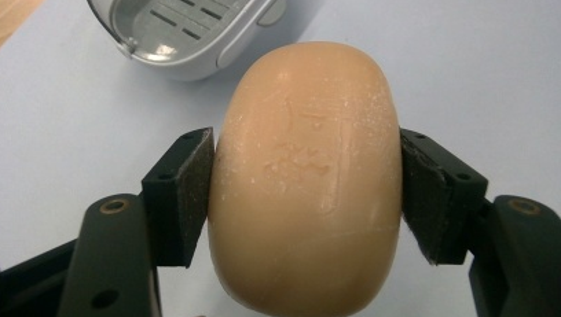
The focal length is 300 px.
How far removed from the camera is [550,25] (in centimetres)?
19.8

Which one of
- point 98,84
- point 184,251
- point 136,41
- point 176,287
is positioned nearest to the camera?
point 184,251

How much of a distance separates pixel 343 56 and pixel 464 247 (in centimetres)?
6.5

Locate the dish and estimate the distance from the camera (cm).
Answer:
(182, 29), 17.3 cm

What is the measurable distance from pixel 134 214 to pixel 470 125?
7.86 inches

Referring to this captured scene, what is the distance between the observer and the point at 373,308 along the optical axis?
6.88 inches

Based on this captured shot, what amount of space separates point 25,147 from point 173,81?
108 millimetres

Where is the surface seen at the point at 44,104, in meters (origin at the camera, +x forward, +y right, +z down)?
(0.204, -0.162, -0.037)

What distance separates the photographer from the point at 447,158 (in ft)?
0.271

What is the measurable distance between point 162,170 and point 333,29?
0.563ft

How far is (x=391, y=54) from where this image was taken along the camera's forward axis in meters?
0.200

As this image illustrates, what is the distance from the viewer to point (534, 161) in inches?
7.26

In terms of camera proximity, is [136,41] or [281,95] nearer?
[281,95]

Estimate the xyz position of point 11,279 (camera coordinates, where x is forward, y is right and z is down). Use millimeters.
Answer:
(63, -56, 25)

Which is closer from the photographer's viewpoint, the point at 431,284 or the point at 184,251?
the point at 184,251

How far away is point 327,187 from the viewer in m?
0.078

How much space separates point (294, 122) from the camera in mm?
85

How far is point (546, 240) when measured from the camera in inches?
2.38
